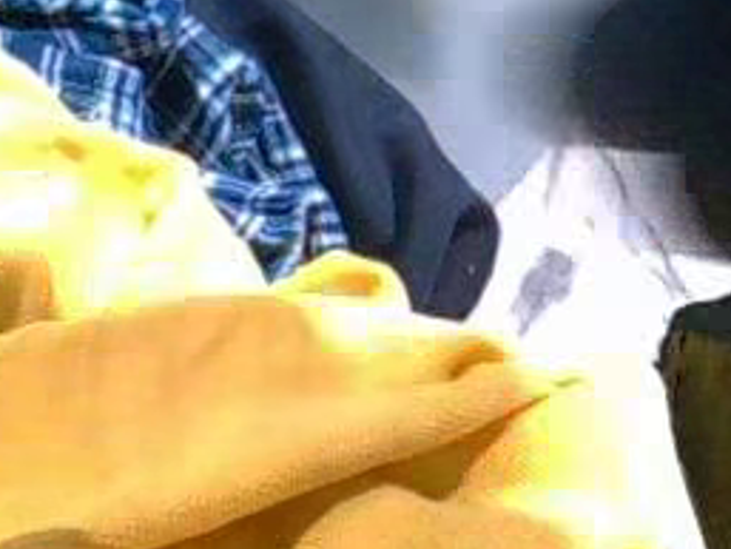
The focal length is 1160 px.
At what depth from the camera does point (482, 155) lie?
402 millimetres

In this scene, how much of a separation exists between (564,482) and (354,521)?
0.129 feet

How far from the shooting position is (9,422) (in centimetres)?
14.7

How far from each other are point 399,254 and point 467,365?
0.330ft

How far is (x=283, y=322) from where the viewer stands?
181mm

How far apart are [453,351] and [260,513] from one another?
5.8cm

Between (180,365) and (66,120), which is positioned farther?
(66,120)

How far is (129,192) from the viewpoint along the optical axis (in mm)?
224

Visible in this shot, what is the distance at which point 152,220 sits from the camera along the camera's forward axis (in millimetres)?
225

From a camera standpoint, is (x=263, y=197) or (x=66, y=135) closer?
(x=66, y=135)

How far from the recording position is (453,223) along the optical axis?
0.980 feet

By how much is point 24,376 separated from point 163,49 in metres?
0.15

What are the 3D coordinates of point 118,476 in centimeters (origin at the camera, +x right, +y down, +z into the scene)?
(-3.1, 2.6, 14.4)

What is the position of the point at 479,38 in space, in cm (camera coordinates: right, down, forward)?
(3.5, -7.4, 37.4)

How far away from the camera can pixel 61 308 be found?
19.4cm

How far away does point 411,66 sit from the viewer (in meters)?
0.38

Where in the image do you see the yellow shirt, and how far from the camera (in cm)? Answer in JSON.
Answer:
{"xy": [177, 482], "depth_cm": 14.4}

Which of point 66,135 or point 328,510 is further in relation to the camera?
point 66,135
